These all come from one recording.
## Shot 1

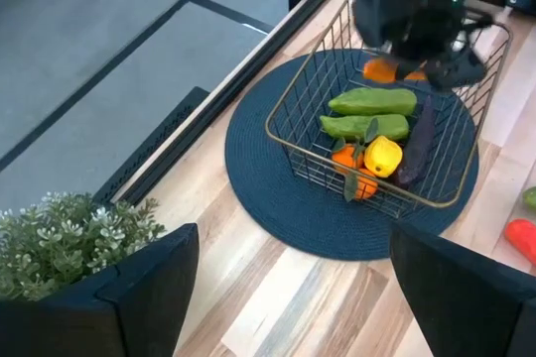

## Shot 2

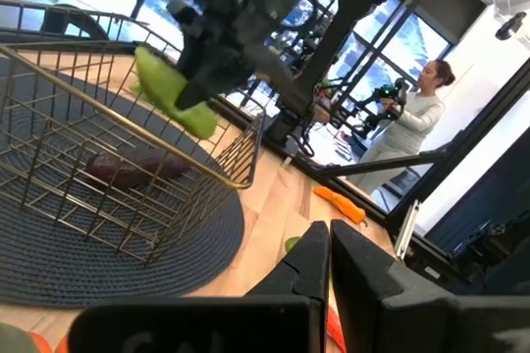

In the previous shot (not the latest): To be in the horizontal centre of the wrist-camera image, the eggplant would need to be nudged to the left.
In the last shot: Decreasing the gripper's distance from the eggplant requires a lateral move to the left.
